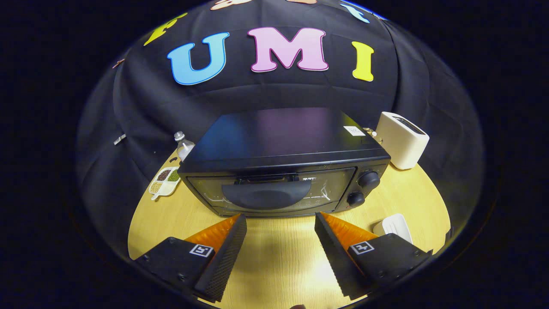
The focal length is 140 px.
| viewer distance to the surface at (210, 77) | 46.9cm. |
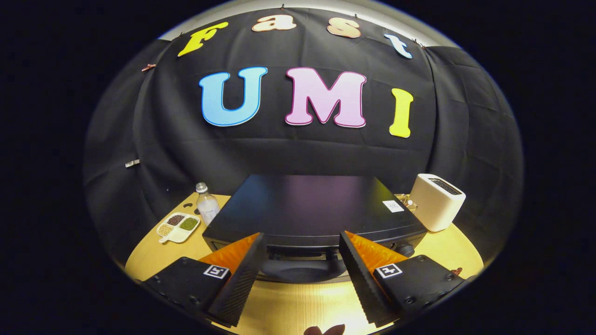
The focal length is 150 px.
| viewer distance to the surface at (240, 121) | 57.0cm. |
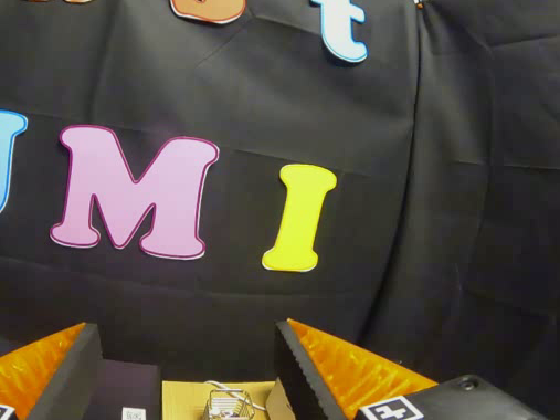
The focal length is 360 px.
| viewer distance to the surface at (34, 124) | 62.4cm. |
